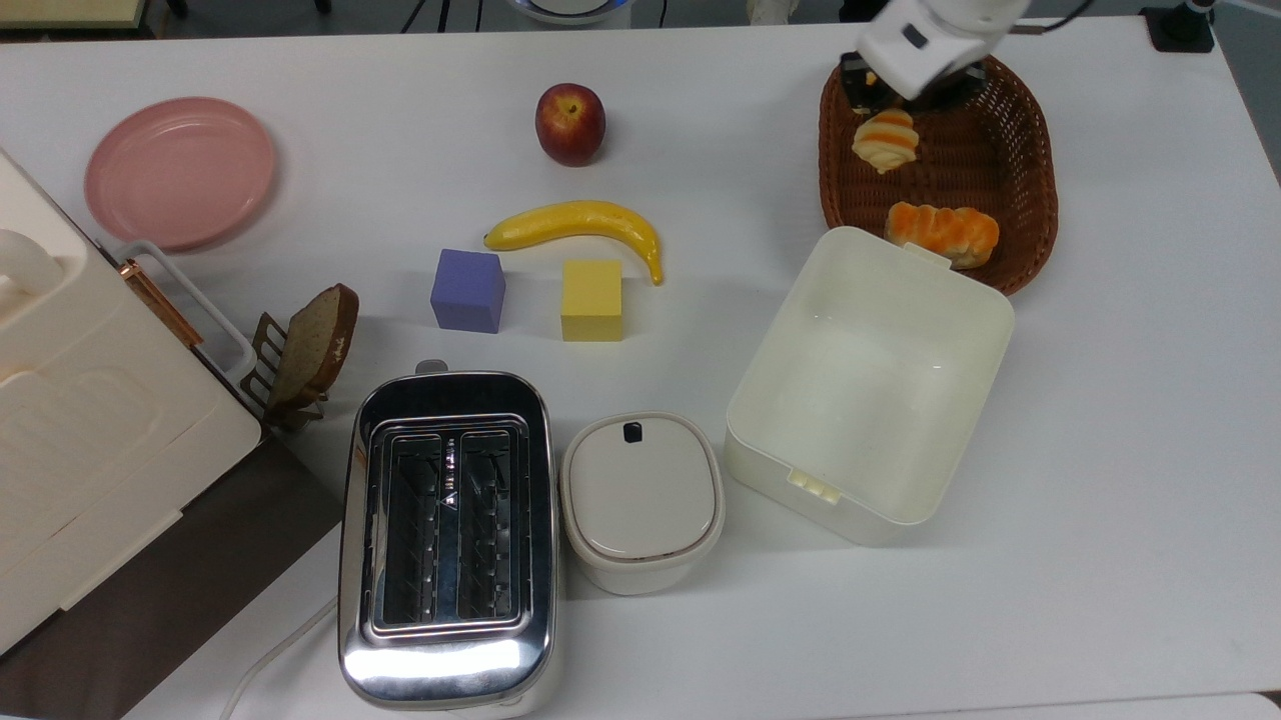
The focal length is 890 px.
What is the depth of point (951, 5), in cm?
65.7
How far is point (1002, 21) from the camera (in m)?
0.662
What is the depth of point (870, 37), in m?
0.690
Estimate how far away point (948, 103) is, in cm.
83.7
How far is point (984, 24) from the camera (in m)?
0.662
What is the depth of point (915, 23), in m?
0.683
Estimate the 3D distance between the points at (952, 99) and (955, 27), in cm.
16.8
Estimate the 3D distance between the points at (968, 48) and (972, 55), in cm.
1.8
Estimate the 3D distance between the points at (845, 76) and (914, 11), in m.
0.124
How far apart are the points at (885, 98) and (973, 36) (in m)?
0.151
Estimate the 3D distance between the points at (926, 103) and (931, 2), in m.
0.167
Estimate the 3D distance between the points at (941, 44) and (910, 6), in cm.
3.8
